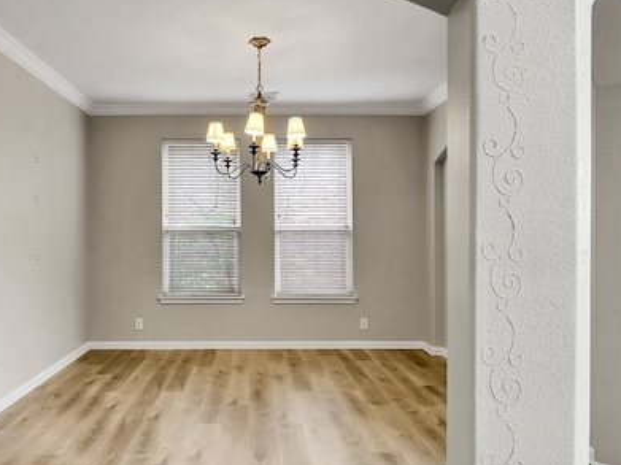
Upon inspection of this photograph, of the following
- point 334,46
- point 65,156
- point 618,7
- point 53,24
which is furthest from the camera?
point 65,156

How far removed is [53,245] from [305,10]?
3.08 metres

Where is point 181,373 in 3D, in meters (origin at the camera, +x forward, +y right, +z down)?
(5.06, -1.19, 1.30)

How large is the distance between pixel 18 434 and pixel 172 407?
1059 millimetres

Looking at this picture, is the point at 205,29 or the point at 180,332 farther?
the point at 180,332

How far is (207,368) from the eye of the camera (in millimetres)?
5270

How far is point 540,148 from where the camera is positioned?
5.72 ft

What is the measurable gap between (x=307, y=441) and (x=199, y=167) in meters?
3.64

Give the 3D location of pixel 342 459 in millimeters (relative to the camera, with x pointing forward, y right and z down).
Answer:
(3172, 169, 1275)

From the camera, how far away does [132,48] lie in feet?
13.7

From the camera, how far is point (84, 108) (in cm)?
580

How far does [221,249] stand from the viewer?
6.25 metres

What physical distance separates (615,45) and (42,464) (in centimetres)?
363

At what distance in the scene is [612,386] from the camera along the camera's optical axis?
118 inches

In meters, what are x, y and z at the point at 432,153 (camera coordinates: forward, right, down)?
(6.18, 1.29, -0.86)

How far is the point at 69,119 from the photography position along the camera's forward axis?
536 centimetres

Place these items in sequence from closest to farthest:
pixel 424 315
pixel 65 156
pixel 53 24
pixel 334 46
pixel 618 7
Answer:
1. pixel 618 7
2. pixel 53 24
3. pixel 334 46
4. pixel 65 156
5. pixel 424 315

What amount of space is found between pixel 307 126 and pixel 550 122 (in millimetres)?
4679

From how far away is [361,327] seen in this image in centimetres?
638

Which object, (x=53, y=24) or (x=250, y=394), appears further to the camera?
(x=250, y=394)

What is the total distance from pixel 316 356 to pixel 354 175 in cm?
204

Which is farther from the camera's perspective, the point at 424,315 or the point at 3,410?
the point at 424,315

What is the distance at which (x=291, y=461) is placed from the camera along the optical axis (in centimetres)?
313
